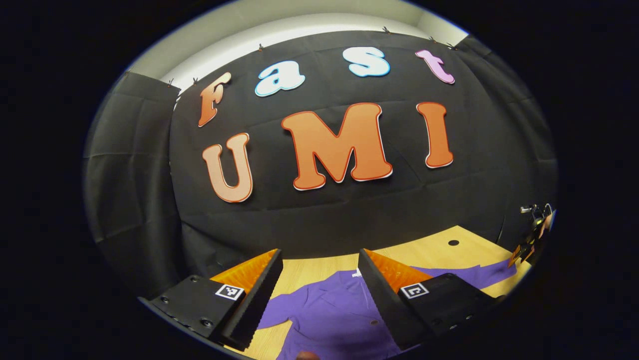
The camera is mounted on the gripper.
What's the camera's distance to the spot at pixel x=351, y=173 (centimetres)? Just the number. 62.2
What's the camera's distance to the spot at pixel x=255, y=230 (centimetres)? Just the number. 74.8
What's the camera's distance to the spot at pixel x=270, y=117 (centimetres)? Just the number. 63.8
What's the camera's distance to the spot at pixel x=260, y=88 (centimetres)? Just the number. 62.6
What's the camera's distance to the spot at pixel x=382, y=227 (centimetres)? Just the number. 67.9
